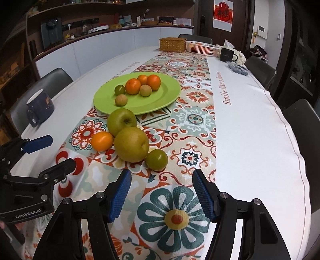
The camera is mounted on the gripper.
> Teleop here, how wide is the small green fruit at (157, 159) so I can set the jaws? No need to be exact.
0.03 m.
